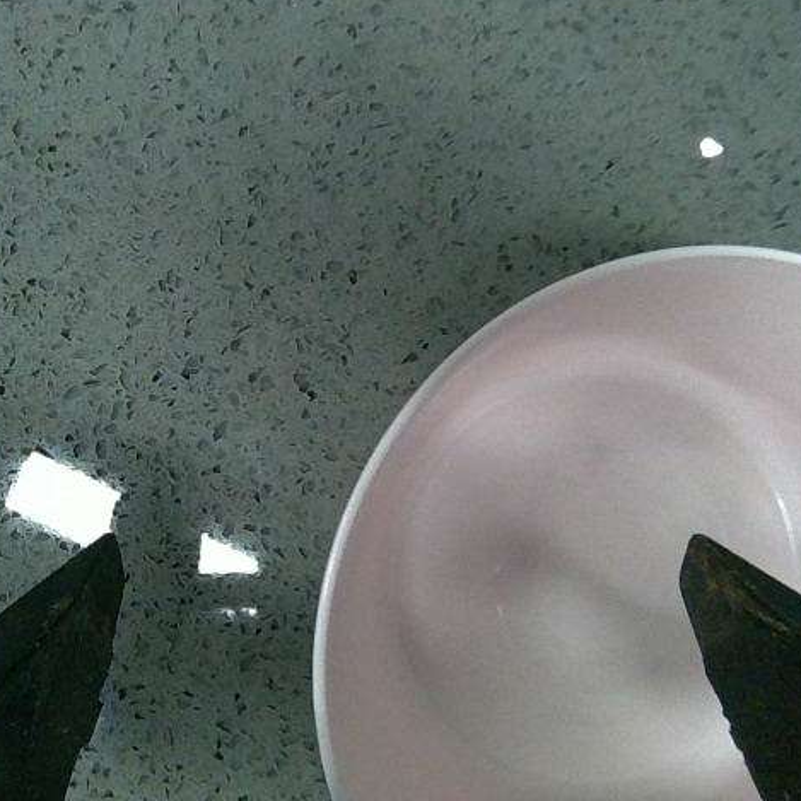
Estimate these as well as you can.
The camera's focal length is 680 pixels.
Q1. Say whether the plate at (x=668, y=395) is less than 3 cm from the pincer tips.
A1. No

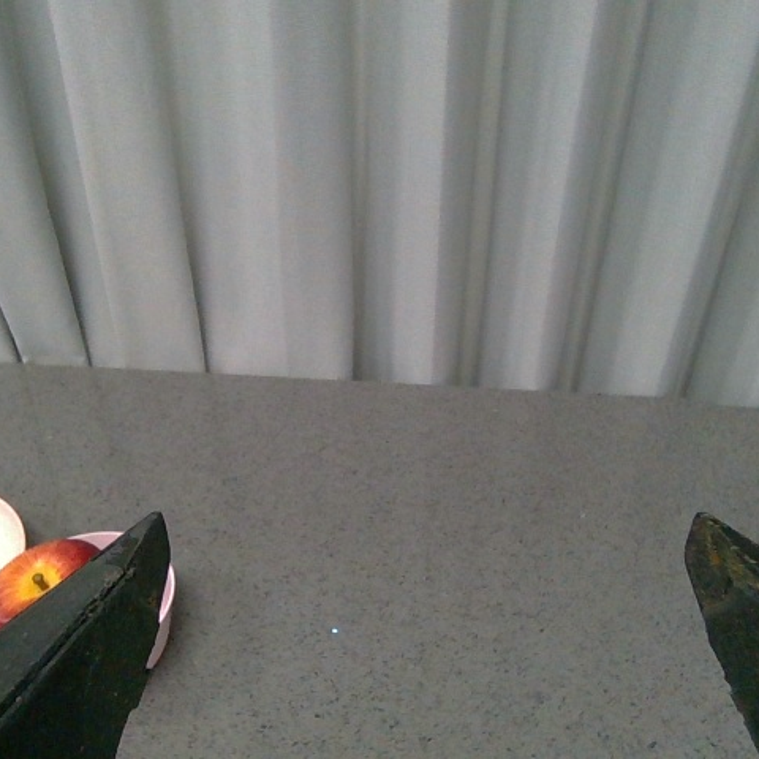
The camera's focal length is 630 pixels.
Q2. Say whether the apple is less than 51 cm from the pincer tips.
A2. Yes

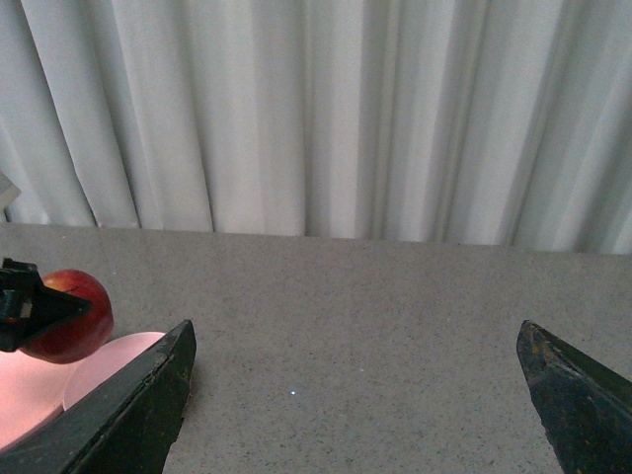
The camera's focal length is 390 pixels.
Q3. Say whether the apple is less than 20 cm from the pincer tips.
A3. No

